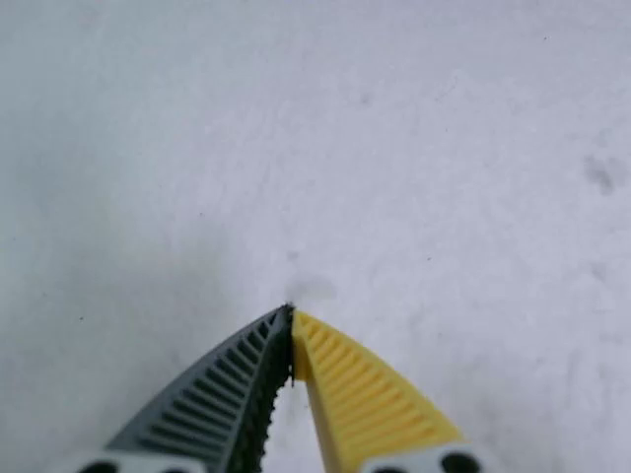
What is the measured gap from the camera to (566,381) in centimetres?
17.6

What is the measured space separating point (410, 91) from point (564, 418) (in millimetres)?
159

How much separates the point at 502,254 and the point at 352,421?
0.13 metres

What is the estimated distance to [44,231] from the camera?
188mm

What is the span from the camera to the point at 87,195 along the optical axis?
0.19 metres

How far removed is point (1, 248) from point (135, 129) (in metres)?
0.07

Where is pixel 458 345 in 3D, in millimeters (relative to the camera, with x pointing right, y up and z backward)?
(57, -43, -179)

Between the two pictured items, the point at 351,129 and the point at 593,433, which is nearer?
the point at 593,433

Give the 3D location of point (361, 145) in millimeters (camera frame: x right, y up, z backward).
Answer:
(22, 43, -210)

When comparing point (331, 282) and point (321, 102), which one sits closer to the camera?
point (331, 282)

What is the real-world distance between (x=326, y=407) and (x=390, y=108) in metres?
0.16

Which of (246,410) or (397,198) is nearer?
(246,410)

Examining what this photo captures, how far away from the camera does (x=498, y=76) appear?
229 millimetres

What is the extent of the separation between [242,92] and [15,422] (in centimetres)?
16.6

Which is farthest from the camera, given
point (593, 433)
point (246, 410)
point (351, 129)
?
point (351, 129)

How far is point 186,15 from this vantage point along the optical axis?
234 mm

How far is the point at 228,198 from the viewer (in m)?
0.20

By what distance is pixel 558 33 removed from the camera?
0.791 feet

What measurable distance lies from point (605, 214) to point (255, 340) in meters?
0.17

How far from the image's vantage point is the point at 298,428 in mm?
165

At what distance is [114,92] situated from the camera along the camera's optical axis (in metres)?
0.21

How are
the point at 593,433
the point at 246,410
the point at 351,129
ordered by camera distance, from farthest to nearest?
1. the point at 351,129
2. the point at 593,433
3. the point at 246,410

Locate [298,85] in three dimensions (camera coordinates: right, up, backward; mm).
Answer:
(-9, 75, -221)
